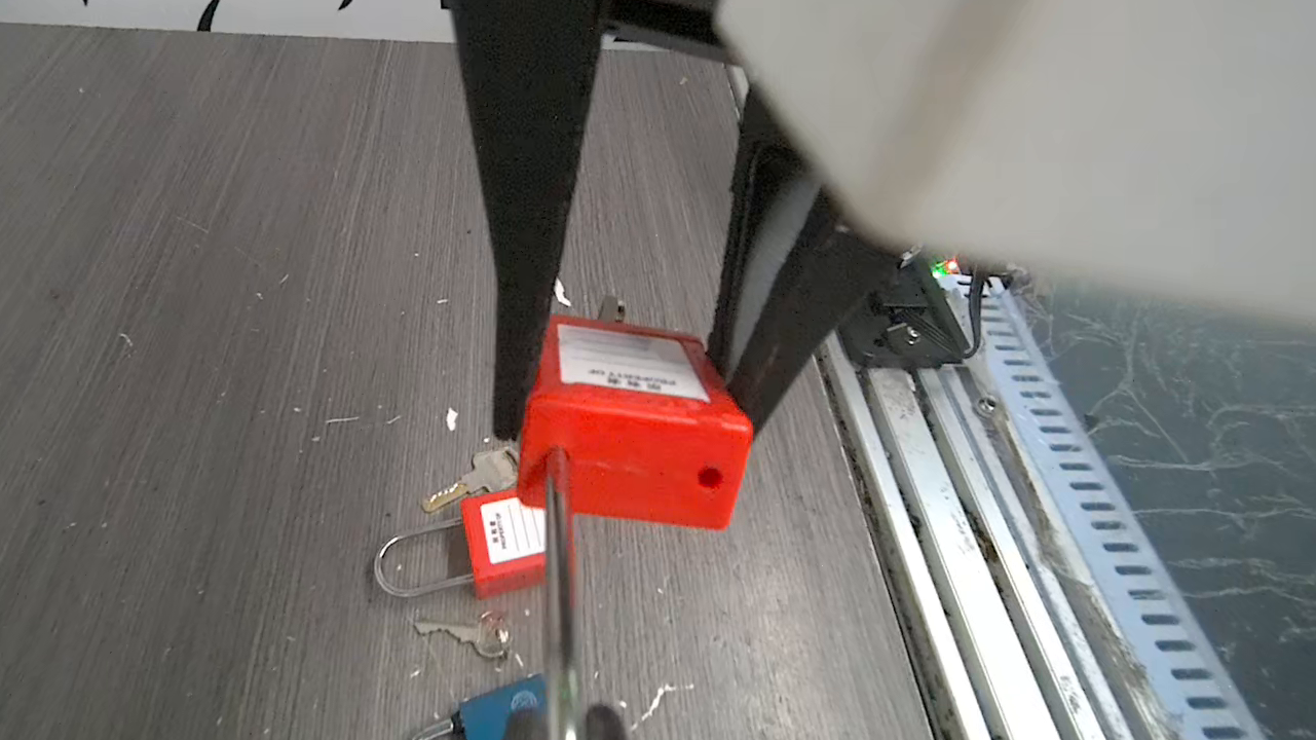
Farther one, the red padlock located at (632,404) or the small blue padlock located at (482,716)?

The small blue padlock

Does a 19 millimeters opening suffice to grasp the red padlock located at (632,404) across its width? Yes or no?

No

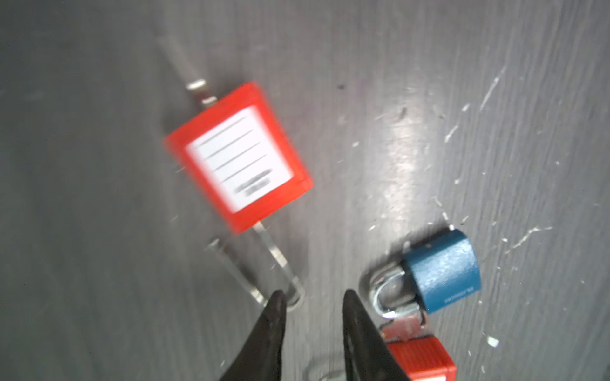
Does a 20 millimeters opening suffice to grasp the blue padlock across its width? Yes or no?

No

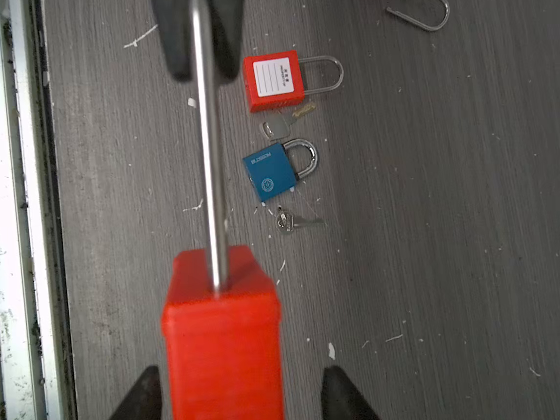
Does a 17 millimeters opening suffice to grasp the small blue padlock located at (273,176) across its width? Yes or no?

No

